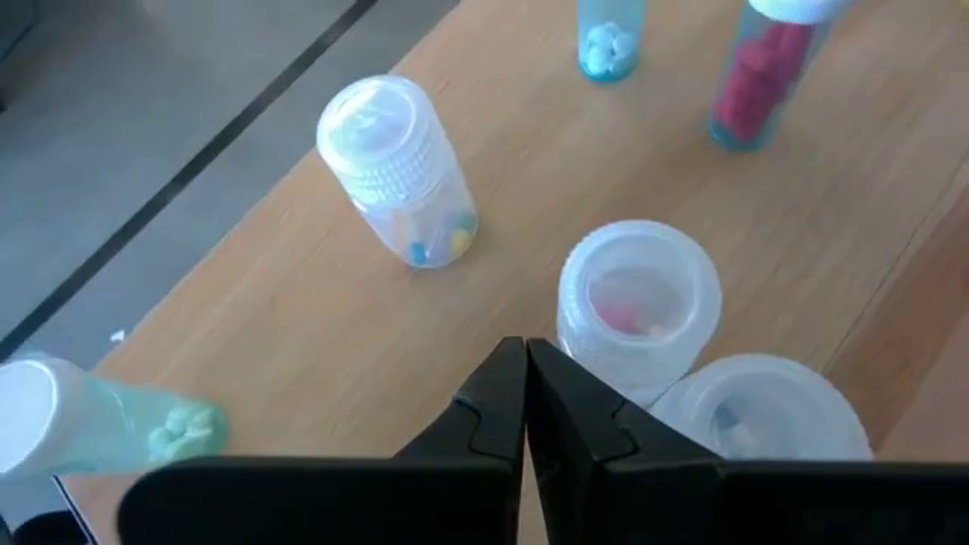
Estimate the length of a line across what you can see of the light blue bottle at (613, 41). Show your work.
Physical size ~ 2.2 cm
Edge pixels: (577, 41), (639, 41)
Size in the image = 639 - 577 = 62 px
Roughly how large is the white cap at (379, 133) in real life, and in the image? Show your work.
Physical size ~ 3.4 cm
Edge pixels: (347, 88), (423, 194)
Size in the image = sqrt((423 - 347)**2 + (194 - 88)**2) = 130 px
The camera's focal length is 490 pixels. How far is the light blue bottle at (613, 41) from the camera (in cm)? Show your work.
Distance from the camera = focal length * physical size / size in the image = 490 * 2.2 / 62 = 17.4 cm
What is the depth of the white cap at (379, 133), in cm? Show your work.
Distance from the camera = focal length * physical size / size in the image = 490 * 3.4 / 130 = 12.8 cm
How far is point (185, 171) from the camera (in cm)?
160.2
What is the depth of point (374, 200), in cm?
13.3
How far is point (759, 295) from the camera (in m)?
0.149
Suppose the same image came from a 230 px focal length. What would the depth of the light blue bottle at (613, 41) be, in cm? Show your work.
Distance from the camera = focal length * physical size / size in the image = 230 * 2.2 / 62 = 8.2 cm
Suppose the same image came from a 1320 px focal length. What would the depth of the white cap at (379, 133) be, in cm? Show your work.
Distance from the camera = focal length * physical size / size in the image = 1320 * 3.4 / 130 = 34.5 cm
